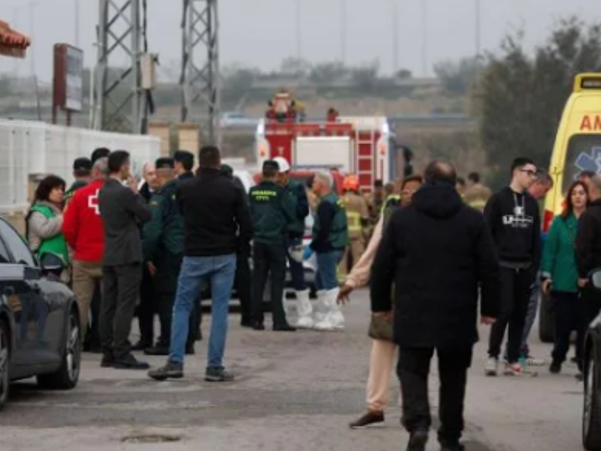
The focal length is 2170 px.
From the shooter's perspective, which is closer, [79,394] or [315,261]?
[79,394]

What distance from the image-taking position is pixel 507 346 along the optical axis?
18.9 m

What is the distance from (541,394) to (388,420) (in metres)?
2.75

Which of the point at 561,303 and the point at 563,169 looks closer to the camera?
the point at 561,303

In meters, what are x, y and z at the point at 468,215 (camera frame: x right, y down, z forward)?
(0.97, -0.06, 12.58)

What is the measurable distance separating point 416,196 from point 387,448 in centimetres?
153

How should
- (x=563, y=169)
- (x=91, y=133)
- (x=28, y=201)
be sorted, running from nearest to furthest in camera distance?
(x=563, y=169) → (x=28, y=201) → (x=91, y=133)

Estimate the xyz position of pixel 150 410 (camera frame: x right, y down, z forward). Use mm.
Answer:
(-1051, 1295, 15194)

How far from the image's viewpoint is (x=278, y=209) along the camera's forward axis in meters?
24.6

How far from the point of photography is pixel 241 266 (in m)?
25.3

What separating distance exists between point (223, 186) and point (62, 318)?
184 cm

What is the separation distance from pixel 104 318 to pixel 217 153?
210 cm

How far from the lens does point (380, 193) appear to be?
3708 cm

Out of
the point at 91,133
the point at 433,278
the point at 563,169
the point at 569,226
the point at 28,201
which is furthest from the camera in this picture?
the point at 91,133

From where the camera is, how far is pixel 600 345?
12.9 m

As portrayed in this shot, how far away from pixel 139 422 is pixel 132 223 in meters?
4.36

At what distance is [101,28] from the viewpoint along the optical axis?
40383mm

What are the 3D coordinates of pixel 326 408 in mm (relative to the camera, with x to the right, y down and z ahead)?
(185, 1290, 15299)

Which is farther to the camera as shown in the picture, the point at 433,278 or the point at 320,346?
the point at 320,346

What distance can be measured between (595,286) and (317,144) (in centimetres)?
3273

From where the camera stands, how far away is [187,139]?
5828 centimetres

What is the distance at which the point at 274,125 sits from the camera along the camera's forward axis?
45.1 meters

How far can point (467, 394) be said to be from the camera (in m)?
16.7
